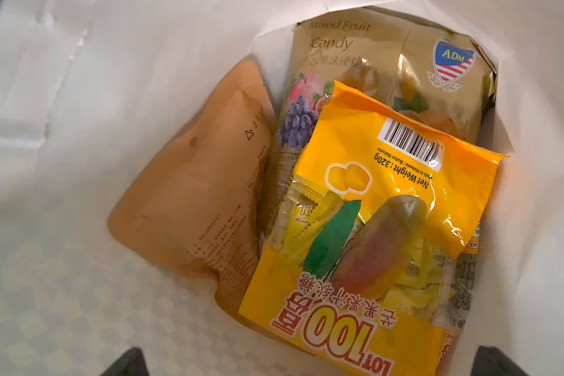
Suppose the camera were aimed squarely at the paler packet at <180, 217>. Which way, left or right, should it pan to center the orange-yellow packet at <350, 290>?
right
Is this statement false or true: the orange-yellow packet at <350, 290> is not to the right of the paler packet at <180, 217>?
false
